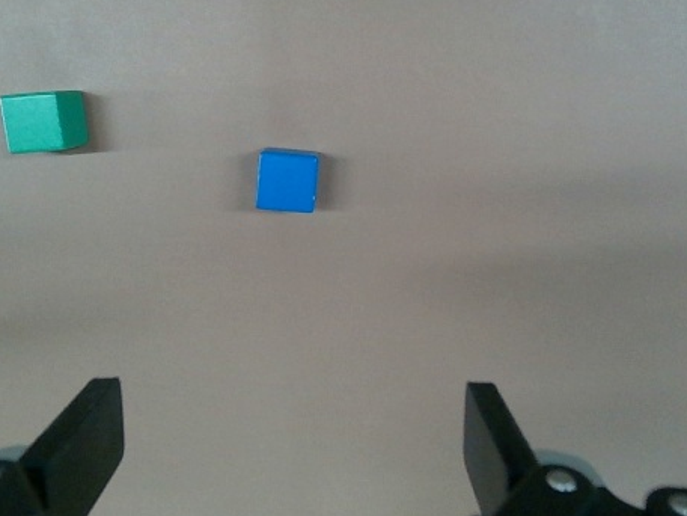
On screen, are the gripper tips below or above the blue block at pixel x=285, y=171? below
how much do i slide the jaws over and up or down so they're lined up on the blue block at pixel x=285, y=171 3.1 cm left and 3.2 cm up
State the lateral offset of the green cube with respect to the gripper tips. 23.8 cm left
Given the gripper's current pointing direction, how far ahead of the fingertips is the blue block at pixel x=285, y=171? 33.8 cm
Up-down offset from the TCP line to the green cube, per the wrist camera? 7.5 cm up
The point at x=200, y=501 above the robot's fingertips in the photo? no
